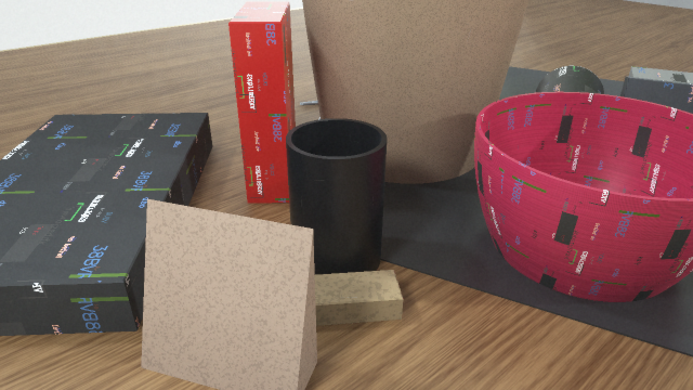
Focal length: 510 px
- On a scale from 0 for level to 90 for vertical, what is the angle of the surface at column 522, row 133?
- About 79 degrees
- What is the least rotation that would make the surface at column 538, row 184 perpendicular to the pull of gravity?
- About 88 degrees
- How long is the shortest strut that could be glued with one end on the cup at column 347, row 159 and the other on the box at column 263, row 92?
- About 5.1 cm
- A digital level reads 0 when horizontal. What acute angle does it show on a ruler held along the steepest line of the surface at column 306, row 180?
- About 90 degrees
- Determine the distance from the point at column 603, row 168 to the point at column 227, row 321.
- About 30.7 cm
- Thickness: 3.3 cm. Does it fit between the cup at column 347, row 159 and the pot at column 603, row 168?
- Yes
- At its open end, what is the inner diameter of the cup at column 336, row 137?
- About 5.3 cm
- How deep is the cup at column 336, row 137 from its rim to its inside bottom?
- About 8.4 cm
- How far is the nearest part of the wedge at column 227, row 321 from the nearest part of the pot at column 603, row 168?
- About 12.6 cm
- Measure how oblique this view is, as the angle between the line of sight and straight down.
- About 60 degrees
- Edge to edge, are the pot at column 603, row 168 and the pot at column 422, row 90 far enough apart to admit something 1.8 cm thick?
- Yes
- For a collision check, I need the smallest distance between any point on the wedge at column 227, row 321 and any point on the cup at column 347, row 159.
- About 5.8 cm
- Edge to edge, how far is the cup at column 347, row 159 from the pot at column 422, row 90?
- About 7.2 cm
